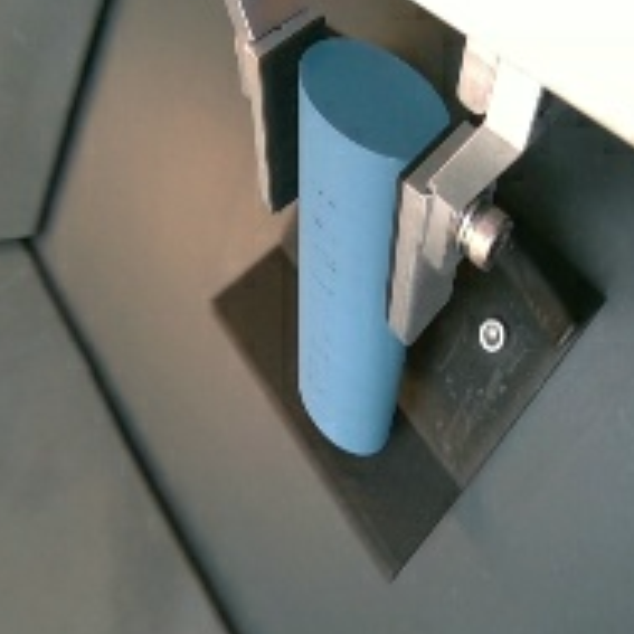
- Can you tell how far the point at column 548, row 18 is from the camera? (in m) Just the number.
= 0.065
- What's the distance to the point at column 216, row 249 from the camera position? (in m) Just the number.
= 0.284
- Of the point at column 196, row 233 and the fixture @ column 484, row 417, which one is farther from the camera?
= point at column 196, row 233
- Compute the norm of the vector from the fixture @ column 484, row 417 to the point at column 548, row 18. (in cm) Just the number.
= 15.3
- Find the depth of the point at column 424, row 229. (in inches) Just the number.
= 4.2
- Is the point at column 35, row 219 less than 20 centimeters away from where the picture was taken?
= No
